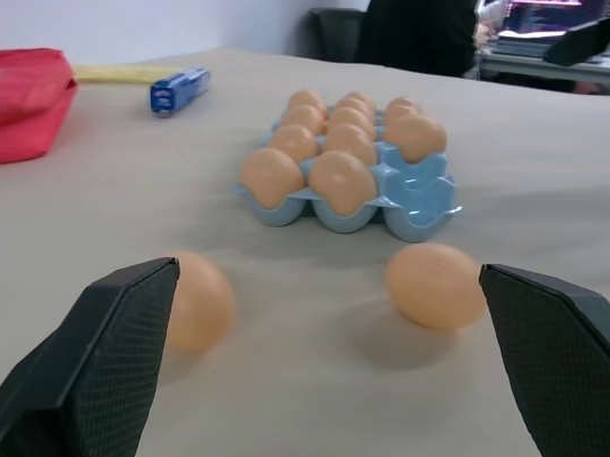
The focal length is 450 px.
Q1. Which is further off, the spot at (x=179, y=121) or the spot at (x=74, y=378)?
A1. The spot at (x=179, y=121) is farther.

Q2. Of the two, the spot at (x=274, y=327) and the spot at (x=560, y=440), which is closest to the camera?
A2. That would be the spot at (x=560, y=440).

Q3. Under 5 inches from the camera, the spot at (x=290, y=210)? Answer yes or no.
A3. no

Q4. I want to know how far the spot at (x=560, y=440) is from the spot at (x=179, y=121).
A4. I'd say 19.0 inches.

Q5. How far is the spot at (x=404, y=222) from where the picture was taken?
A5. Its depth is about 10.9 inches.

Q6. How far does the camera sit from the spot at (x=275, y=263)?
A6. That's 10.2 inches.

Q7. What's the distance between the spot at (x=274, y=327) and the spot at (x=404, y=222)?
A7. Roughly 4.4 inches in a straight line.

